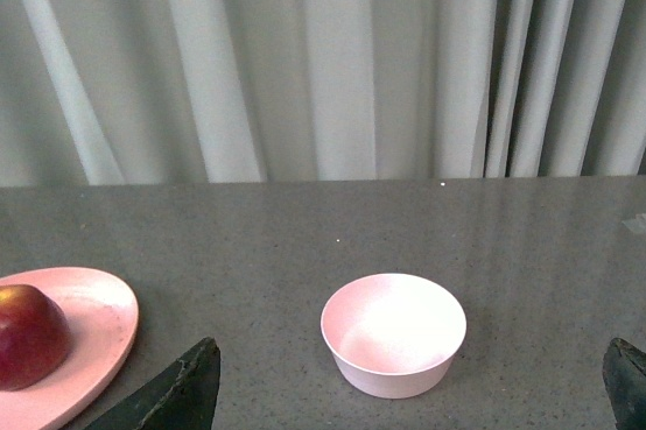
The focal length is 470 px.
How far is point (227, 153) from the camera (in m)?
0.68
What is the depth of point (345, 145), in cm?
68.4
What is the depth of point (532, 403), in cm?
36.9
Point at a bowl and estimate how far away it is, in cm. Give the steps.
Pixel: (394, 332)
Edges: (323, 336), (464, 336)
Apparent span = 464 - 323 = 141 px
Physical span ~ 11.8 cm
Distance = focal length * physical span / apparent span = 470 * 11.8 / 141 = 39.3 cm
